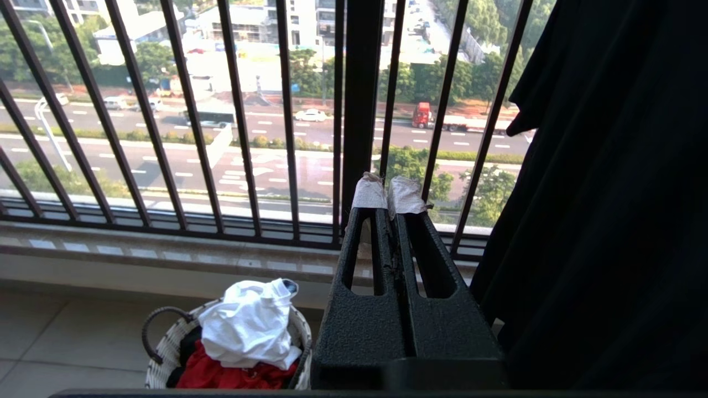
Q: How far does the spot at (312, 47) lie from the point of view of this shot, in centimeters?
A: around 83.4 centimeters
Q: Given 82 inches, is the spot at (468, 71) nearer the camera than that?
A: yes
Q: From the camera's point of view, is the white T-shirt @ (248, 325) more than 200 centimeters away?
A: no
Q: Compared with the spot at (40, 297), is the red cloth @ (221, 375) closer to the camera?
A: yes
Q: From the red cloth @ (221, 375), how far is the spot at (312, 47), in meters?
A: around 0.768 meters
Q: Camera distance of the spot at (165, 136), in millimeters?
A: around 1010 millimeters
